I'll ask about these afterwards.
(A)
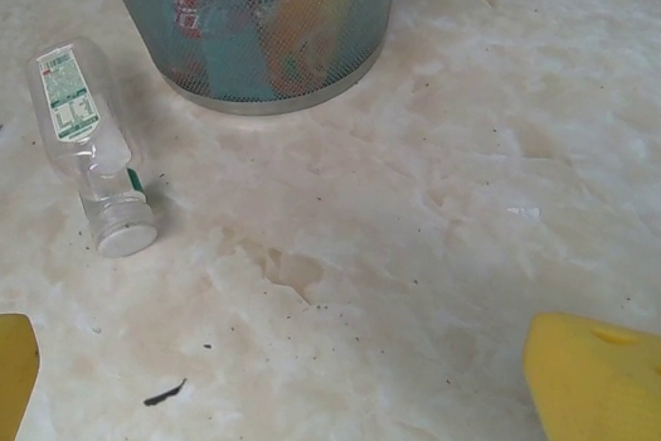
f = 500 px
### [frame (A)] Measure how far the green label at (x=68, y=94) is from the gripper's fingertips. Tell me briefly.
Looks like 29.8 cm.

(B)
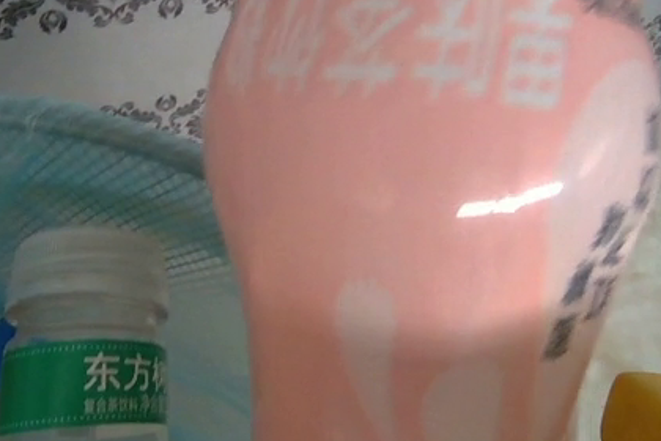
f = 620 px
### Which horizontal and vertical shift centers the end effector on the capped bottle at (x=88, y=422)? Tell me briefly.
4.5 cm left and 3.7 cm down, roughly.

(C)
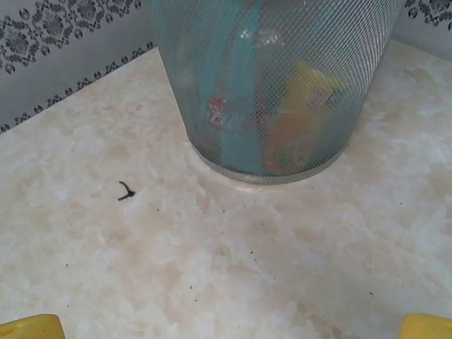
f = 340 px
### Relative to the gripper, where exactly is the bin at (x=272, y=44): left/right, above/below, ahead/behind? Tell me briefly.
Should be 3.1 cm right, 6.9 cm up and 19.5 cm forward.

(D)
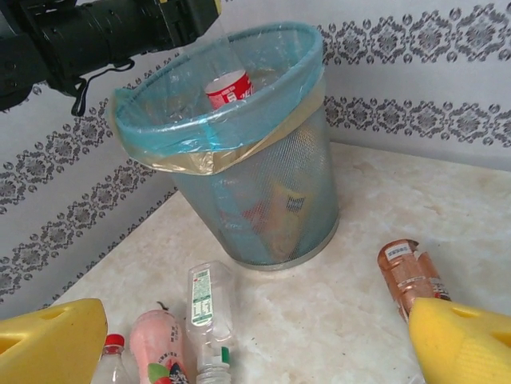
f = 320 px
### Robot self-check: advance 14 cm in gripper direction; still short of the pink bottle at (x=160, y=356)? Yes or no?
yes

